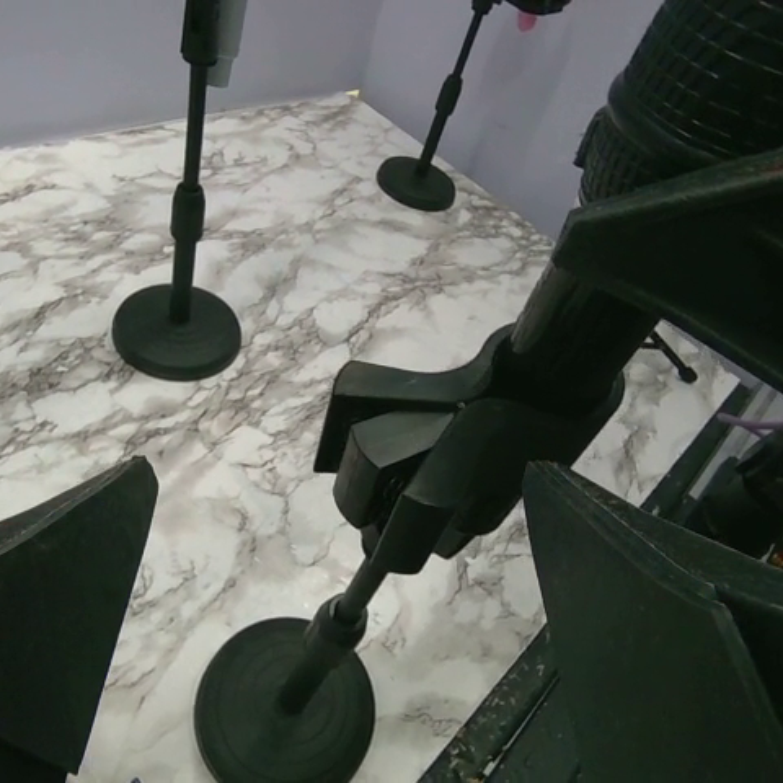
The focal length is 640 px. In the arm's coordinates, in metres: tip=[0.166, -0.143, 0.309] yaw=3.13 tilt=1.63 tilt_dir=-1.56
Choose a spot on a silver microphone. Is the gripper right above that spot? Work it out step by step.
Silver microphone: pixel (222, 66)
Spot straight below the gripper: (219, 782)
Error right in the image: about -0.081 m
Error up in the image: about 0.364 m
Image right, in the arm's axes = (cos(yaw), sin(yaw)) = (cos(3.13), sin(3.13)) = (-1.000, 0.012)
Image up, in the arm's axes = (-sin(yaw), cos(yaw)) = (-0.012, -1.000)
Move = error right * image right + error up * image up = -0.081 * (-1.000, 0.012) + 0.364 * (-0.012, -1.000) = (0.077, -0.365) m
New position = tip + move = (0.166, -0.143) + (0.077, -0.365) = (0.243, -0.508) m
Distance to move = sqrt(0.077^2 + (-0.365)^2) = 0.373 m
Lined up (within 0.02 m)? 0.373 >= 0.02, so no
